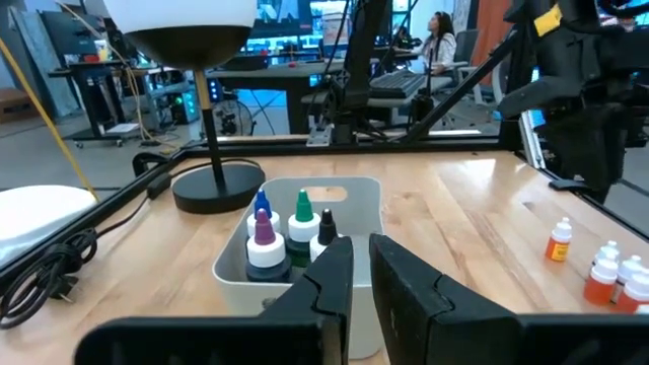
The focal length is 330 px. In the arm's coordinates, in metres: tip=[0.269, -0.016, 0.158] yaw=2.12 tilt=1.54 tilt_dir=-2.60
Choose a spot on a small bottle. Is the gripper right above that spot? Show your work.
Small bottle: pixel (562, 232)
Where the gripper would land: below the image
Gap right in the image ≈ 0.243 m
Gap up in the image ≈ 0.216 m
Image right, in the arm's axes = (cos(yaw), sin(yaw)) = (cos(2.12), sin(2.12)) = (-0.522, 0.853)
Image up, in the arm's axes = (-sin(yaw), cos(yaw)) = (-0.853, -0.522)
Move = gap right × image right + gap up × image up = 0.243 × (-0.522, 0.853) + 0.216 × (-0.853, -0.522) = (-0.311, 0.095) m
New position = tip + move = (0.269, -0.016) + (-0.311, 0.095) = (-0.042, 0.079) m
Length of the move = √((-0.311)² + 0.095²) = 0.325 m
Lined up (within 0.02 m)? 0.325 ≥ 0.02, so no
